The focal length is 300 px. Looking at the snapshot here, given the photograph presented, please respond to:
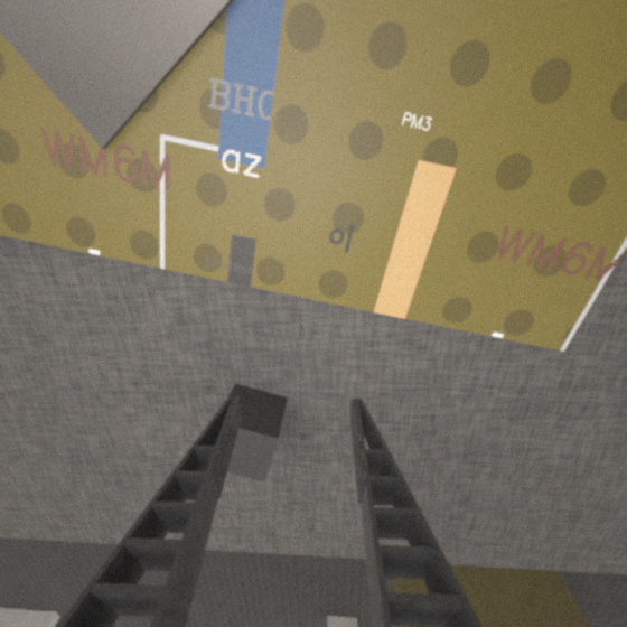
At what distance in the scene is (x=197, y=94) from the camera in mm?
157

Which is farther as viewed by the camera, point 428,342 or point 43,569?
point 43,569

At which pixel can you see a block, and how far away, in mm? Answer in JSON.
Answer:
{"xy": [256, 431], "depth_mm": 191}

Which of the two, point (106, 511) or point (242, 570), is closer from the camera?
point (106, 511)

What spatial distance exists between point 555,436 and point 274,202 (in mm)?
266

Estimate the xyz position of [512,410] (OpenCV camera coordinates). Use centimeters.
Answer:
(14.7, 7.2, 22.1)

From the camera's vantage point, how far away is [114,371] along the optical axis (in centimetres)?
23.1

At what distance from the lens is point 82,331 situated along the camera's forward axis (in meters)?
0.219

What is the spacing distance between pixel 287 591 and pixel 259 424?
6.664ft

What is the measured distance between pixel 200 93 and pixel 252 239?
78mm

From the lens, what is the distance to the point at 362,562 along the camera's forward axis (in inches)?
58.49

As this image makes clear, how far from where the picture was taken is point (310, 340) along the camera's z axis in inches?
8.26

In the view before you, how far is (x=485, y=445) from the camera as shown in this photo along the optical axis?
234 millimetres

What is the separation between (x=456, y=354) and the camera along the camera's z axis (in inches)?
8.13

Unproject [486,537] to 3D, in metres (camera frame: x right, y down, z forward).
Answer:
(0.159, 0.207, 0.274)

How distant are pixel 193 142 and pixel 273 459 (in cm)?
23.9

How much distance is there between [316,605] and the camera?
1654 millimetres
